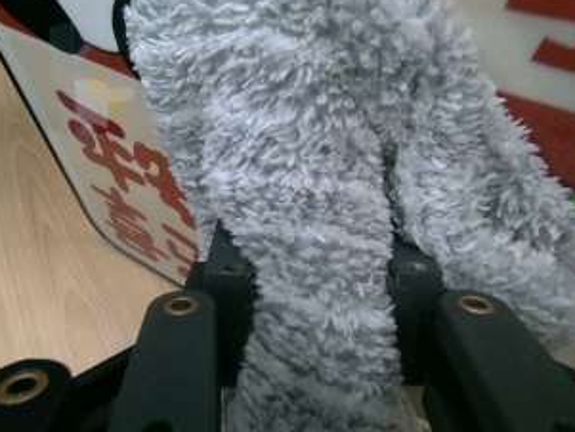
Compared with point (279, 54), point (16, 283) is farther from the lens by 20.8cm.
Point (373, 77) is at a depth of 7.5cm.
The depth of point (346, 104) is 7.6cm.
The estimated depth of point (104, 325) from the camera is 25.9cm.
